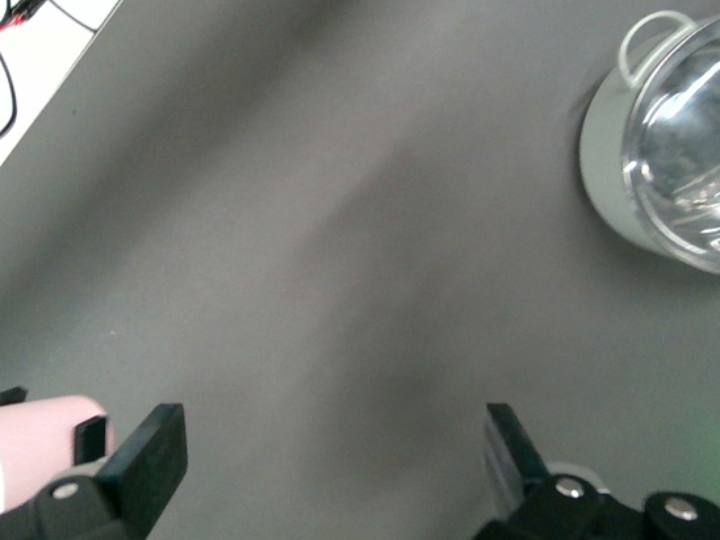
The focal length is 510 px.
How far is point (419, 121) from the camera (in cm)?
59.3
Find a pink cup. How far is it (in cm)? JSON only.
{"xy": [0, 453], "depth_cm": 24.5}
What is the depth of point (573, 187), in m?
0.594
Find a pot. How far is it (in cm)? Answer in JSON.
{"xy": [677, 142], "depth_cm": 55.6}
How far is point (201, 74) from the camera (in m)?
0.603
